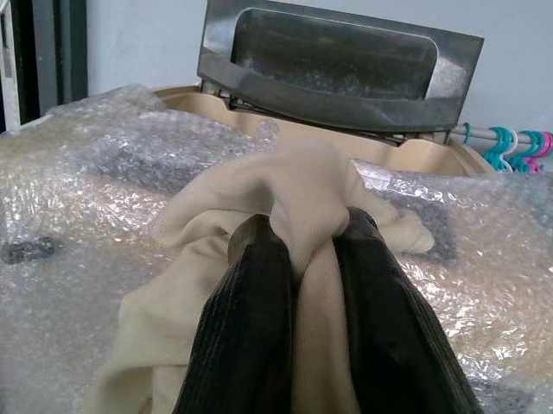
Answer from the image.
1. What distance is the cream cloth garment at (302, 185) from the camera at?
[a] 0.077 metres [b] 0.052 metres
a
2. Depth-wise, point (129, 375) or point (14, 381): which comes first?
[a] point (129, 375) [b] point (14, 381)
a
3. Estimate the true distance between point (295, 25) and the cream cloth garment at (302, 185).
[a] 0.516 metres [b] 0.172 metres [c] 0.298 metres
a
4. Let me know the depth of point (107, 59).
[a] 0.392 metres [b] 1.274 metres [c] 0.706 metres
c
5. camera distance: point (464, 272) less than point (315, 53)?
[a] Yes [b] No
a
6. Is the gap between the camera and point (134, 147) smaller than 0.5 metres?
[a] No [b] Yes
b
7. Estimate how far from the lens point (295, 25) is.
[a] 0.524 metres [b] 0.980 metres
a
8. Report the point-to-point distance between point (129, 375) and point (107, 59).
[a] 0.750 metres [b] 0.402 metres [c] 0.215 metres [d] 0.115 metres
a
